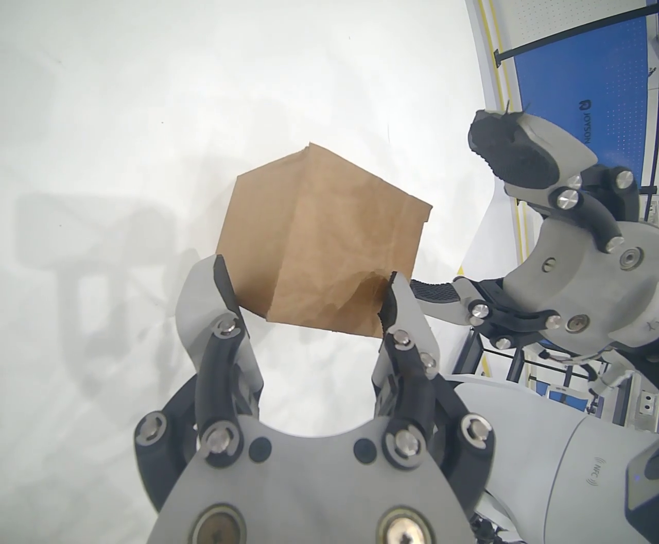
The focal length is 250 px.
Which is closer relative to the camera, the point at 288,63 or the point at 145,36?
the point at 145,36

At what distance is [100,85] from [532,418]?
0.62m

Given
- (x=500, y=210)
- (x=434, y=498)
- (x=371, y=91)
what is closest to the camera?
(x=434, y=498)

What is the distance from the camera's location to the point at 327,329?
0.396 ft

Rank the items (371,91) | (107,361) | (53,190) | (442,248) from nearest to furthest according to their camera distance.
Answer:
(53,190)
(107,361)
(371,91)
(442,248)

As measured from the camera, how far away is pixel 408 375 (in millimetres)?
78

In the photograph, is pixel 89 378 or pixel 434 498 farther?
pixel 89 378

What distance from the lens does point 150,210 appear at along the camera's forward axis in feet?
0.45

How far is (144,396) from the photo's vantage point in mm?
146

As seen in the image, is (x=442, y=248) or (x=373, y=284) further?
(x=442, y=248)

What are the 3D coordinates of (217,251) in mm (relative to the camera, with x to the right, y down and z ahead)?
(-65, -16, 163)

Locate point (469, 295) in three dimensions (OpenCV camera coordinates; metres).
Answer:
(0.091, 0.011, 0.142)

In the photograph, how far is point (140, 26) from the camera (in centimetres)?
11.9

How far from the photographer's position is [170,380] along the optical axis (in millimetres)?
155

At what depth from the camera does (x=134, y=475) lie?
146 millimetres

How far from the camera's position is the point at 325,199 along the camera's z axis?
10.8 cm

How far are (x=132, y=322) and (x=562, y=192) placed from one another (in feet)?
0.76

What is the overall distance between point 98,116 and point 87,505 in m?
0.22

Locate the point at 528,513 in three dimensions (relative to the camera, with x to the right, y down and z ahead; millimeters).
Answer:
(302, 335, 304)

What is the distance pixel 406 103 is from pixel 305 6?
15.6 cm

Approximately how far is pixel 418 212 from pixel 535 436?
454 mm

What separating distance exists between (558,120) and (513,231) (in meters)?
1.25

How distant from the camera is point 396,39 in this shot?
0.26 metres
